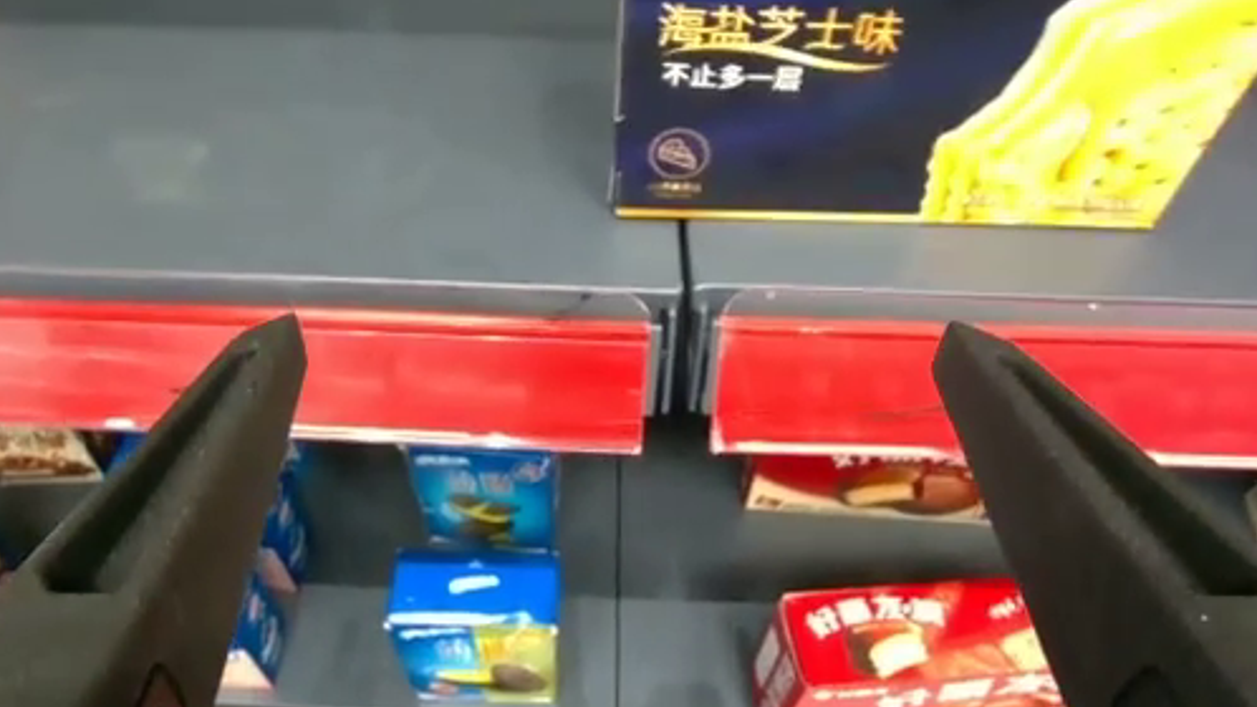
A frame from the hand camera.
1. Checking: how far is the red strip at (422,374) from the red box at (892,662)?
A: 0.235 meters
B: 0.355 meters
B
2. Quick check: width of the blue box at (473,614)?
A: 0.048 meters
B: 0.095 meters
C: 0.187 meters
B
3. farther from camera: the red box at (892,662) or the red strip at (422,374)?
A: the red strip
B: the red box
B
